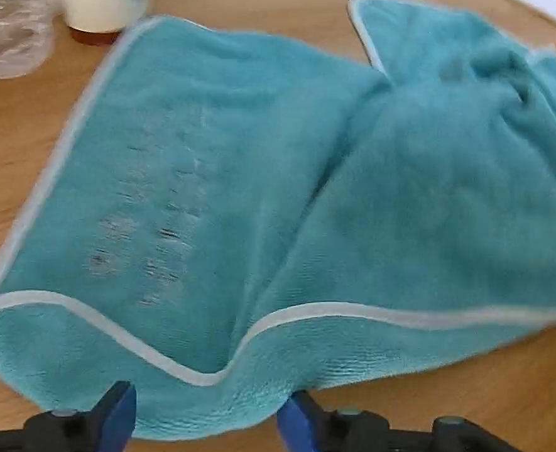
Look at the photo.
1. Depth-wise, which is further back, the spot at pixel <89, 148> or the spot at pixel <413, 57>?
The spot at pixel <413, 57>, I'd say.
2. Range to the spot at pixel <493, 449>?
Somewhere near 8.1 centimeters.
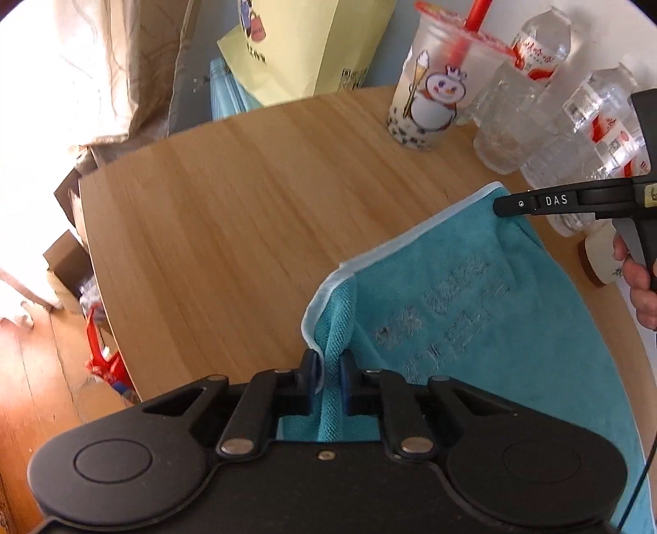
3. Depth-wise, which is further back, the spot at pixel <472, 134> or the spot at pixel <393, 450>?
The spot at pixel <472, 134>, I'd say.
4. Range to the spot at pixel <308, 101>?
Somewhere near 28.0 centimeters.
